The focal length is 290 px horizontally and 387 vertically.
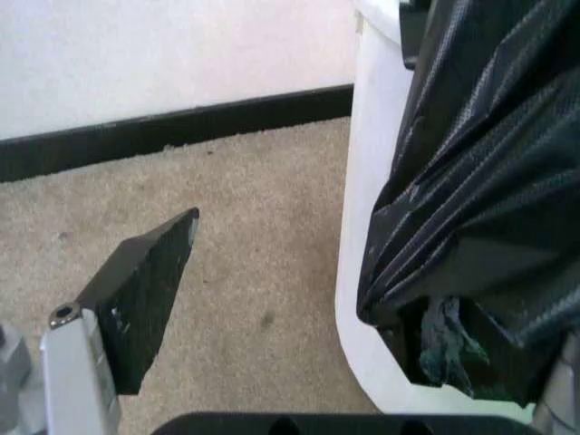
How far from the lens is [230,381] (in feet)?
1.011

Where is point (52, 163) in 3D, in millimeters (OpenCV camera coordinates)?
(-387, -69, 475)

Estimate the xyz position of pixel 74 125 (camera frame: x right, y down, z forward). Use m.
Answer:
(-0.344, -0.114, 0.468)

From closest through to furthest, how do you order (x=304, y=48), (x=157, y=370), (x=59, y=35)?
1. (x=157, y=370)
2. (x=59, y=35)
3. (x=304, y=48)

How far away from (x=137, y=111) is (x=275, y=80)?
0.241 metres

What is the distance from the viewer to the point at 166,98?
0.492 m

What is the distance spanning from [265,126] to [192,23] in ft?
0.604

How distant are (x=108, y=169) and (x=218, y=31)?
253 millimetres

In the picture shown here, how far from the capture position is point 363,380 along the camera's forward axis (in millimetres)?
297

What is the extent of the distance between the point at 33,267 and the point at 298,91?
18.04 inches

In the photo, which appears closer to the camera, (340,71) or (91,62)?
(91,62)

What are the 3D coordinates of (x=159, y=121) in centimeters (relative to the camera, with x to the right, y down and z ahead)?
(-22.1, -12.6, 50.3)

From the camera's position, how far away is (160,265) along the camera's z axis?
0.097 m

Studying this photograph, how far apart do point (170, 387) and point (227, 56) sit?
1.254 feet

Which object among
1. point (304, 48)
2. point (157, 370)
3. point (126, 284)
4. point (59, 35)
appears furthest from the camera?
point (304, 48)

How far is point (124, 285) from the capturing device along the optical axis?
0.079 metres

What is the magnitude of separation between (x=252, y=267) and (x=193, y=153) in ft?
0.744

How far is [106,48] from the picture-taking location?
1.402 ft

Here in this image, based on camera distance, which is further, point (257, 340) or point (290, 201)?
point (290, 201)

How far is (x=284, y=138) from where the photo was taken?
562mm

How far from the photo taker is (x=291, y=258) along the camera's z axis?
404 mm

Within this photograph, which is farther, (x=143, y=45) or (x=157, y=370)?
(x=143, y=45)

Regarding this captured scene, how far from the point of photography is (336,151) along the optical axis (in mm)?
549
